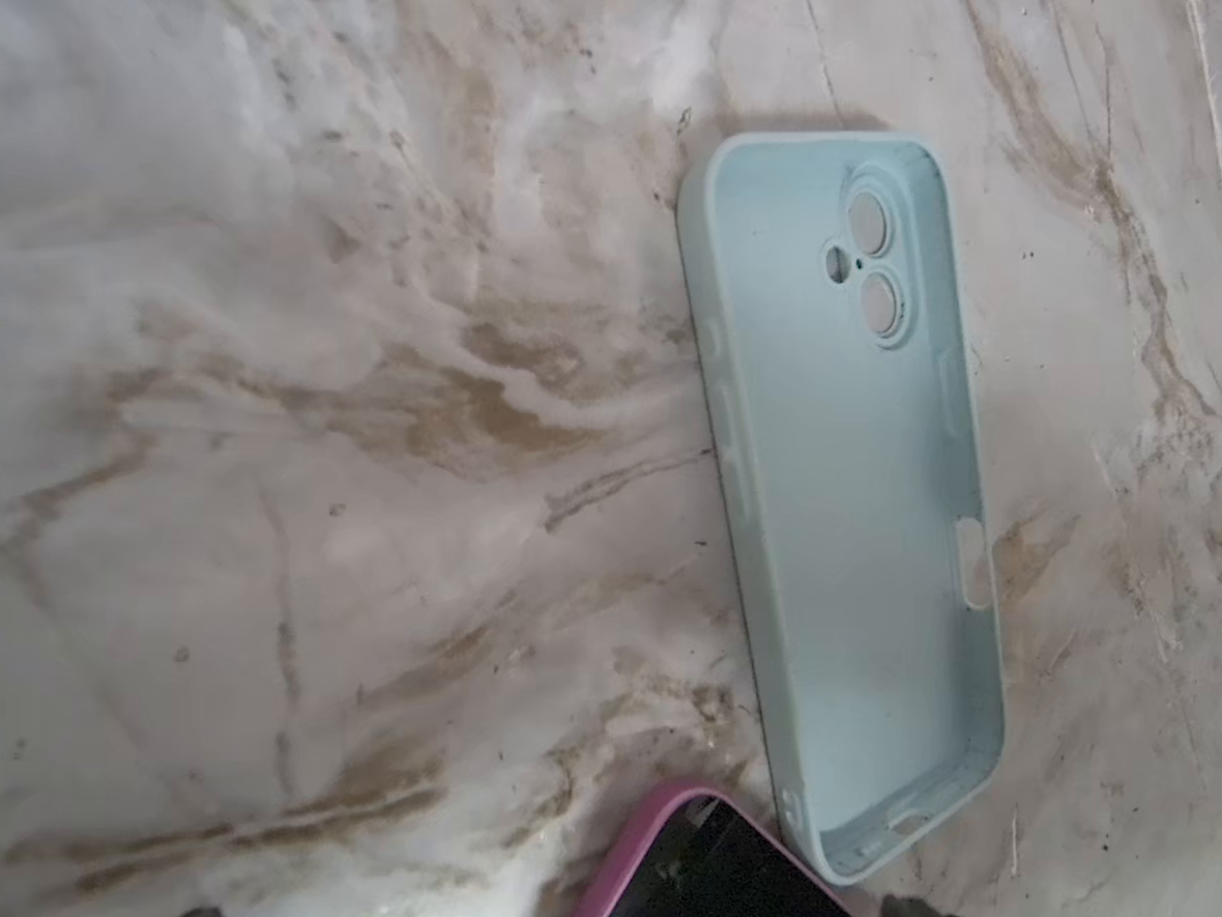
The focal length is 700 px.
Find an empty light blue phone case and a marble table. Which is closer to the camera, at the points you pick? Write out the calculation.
Empty light blue phone case: at (845, 500), depth: about 16.6 cm
Marble table: at (115, 438), depth: about 9.5 cm
Depths: 9.5 < 16.6
Closer to the camera: marble table
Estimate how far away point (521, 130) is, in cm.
12.4
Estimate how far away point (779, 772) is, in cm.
15.6
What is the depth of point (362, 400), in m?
0.111
